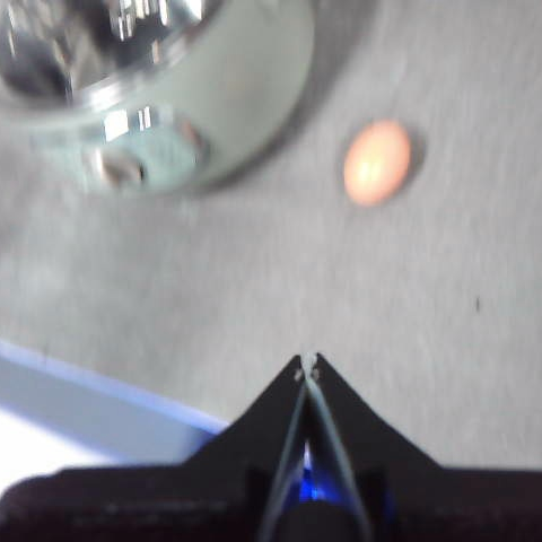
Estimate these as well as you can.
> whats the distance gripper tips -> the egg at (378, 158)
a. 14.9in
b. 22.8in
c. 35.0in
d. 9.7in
d
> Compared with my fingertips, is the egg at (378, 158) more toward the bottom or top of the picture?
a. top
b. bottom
a
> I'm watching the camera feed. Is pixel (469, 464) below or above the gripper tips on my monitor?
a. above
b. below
b
